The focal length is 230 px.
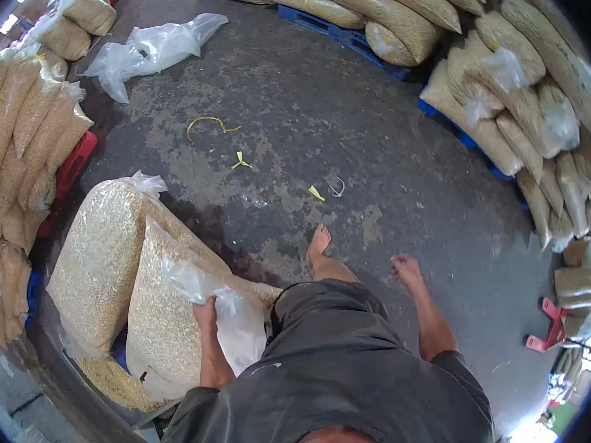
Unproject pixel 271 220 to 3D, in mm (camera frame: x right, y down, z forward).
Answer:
(-139, -8, 1336)

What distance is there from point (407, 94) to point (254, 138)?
3.923 feet

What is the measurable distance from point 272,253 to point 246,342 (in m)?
0.702

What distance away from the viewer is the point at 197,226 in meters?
1.317

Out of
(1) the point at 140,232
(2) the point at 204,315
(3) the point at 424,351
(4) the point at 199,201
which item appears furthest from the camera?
(4) the point at 199,201

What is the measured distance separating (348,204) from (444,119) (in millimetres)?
1141

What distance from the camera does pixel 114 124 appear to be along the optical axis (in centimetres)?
129.2

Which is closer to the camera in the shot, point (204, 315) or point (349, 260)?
point (204, 315)

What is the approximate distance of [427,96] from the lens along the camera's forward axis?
112.2 centimetres

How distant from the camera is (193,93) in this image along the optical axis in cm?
133.0

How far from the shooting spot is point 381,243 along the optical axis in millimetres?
1351

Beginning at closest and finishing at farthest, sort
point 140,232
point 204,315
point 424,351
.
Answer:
point 424,351 < point 204,315 < point 140,232

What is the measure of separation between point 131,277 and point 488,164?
2549 mm

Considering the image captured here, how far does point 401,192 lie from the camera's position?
4.497 ft

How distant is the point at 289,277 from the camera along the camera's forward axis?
4.350ft

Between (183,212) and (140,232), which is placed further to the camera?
(183,212)

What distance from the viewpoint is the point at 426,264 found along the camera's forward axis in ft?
4.486

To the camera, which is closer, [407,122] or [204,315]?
[204,315]

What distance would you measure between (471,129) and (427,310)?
1.374 m

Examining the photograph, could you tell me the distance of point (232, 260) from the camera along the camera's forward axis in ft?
4.324

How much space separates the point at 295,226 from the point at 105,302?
3.669 ft

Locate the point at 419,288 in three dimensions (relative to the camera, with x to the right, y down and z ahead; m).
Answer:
(0.319, 0.168, 0.501)

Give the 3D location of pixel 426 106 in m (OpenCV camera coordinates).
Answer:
(1.035, -0.889, 1.394)
